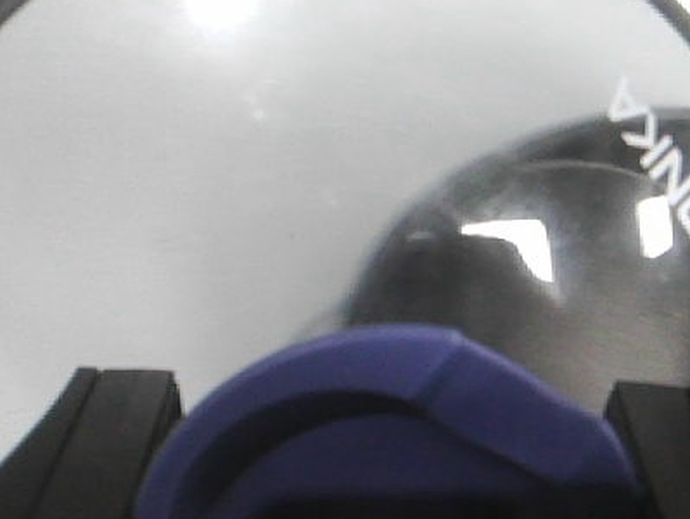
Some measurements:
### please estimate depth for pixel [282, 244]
Around 28.5 centimeters.

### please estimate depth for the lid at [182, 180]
Around 28.2 centimeters.

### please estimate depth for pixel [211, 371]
Around 29.0 centimeters.

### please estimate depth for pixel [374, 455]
Around 9.0 centimeters.

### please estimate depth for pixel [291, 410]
Around 8.9 centimeters.

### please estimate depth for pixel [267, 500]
Around 9.0 centimeters.

